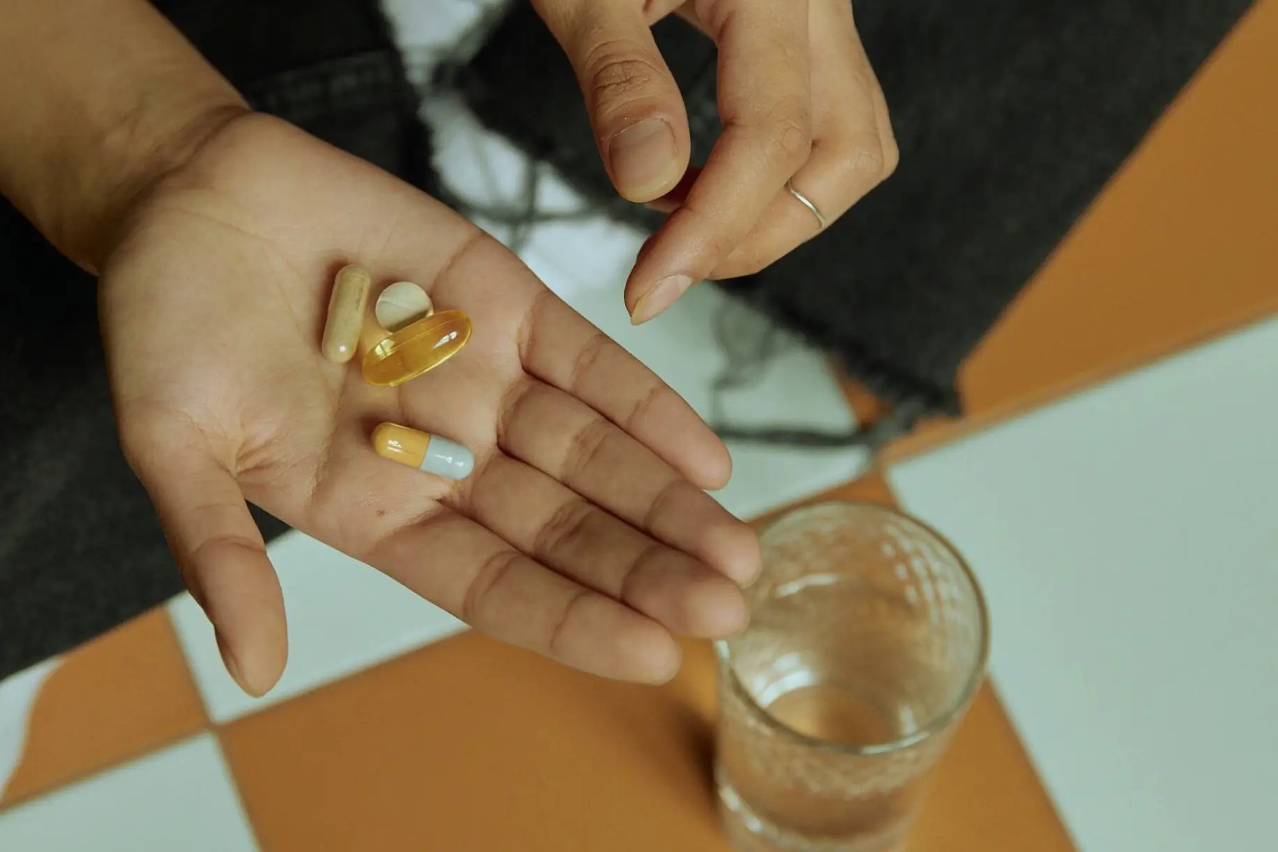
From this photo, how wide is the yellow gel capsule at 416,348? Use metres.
0.01 m
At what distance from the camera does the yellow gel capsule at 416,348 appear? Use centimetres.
45 cm
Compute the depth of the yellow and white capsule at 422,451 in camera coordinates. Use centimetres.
43 cm
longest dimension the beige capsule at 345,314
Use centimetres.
2 cm
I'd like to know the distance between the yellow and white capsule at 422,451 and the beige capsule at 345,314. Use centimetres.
4 cm
